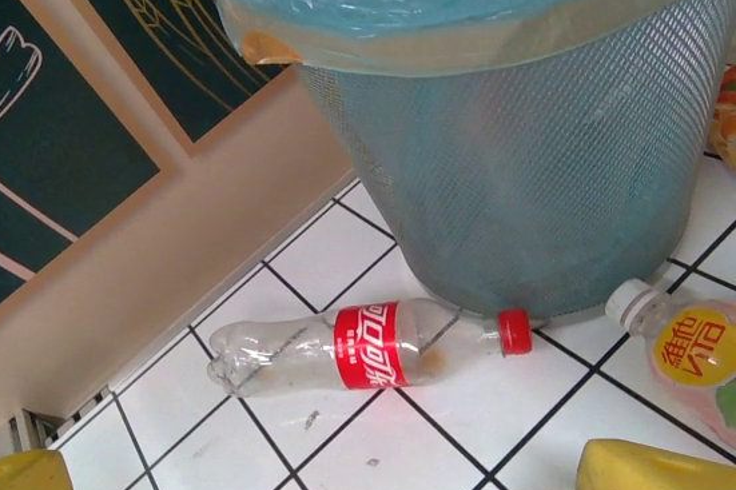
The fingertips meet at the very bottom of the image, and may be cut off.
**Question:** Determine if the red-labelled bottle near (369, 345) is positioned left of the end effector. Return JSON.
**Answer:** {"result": false}

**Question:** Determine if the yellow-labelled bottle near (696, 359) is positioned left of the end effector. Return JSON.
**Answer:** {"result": false}

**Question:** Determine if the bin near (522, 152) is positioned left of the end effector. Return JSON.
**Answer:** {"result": false}

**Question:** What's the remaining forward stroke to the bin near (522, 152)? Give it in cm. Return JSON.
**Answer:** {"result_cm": 17.9}

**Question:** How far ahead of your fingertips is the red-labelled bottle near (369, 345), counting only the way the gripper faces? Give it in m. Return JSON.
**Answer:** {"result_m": 0.238}

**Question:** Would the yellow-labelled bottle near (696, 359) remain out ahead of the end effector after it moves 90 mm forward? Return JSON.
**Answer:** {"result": true}

